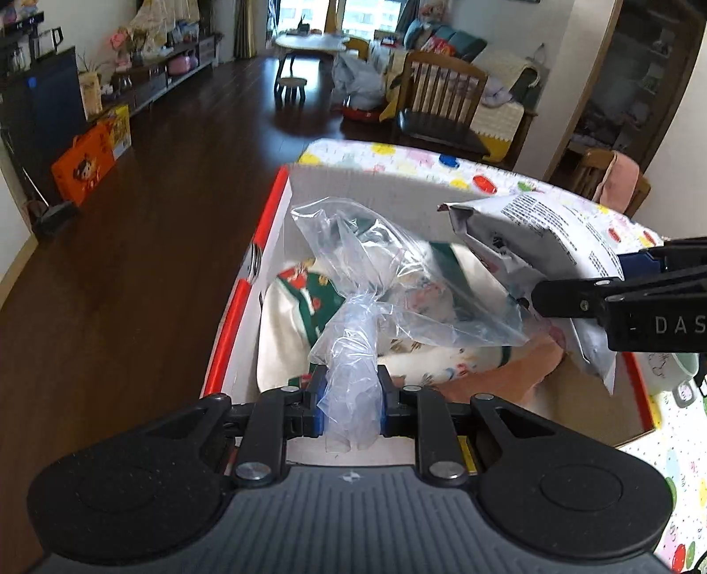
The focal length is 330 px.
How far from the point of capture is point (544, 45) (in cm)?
136.4

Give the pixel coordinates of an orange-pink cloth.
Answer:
(494, 375)

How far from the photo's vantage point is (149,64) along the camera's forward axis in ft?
6.081

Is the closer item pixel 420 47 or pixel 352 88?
pixel 352 88

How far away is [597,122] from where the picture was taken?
2390mm

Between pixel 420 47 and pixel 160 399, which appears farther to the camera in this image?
pixel 420 47

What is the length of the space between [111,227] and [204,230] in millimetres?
528

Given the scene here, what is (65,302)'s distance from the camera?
3.252 feet

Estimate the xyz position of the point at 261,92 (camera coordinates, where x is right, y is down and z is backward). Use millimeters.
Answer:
(-800, -1838, -2527)

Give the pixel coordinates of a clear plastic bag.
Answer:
(376, 261)

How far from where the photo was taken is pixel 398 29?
10.740 ft

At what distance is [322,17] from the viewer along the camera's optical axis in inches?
126.30

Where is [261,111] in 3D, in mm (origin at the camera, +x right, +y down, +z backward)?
(-687, -1419, -2224)

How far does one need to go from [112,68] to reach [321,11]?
9.488 ft

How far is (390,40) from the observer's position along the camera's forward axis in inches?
120.43

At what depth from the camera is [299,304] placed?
205mm

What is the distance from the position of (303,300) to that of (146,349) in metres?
1.008

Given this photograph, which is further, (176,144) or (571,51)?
(176,144)

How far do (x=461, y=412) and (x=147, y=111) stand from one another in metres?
3.042
